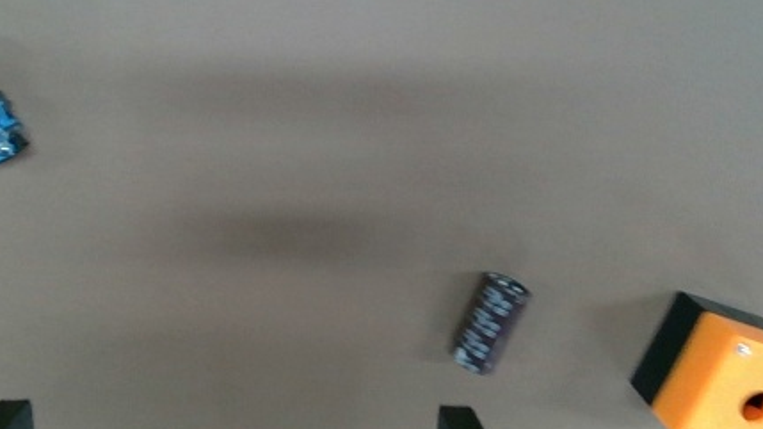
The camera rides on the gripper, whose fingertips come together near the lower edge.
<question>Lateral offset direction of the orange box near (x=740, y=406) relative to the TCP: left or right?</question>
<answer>Right.</answer>
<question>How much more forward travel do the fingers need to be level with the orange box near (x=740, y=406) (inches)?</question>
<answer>9.4in.</answer>
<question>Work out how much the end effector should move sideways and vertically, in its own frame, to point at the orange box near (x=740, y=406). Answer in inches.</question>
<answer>Right 11.4in, then down 4.4in.</answer>
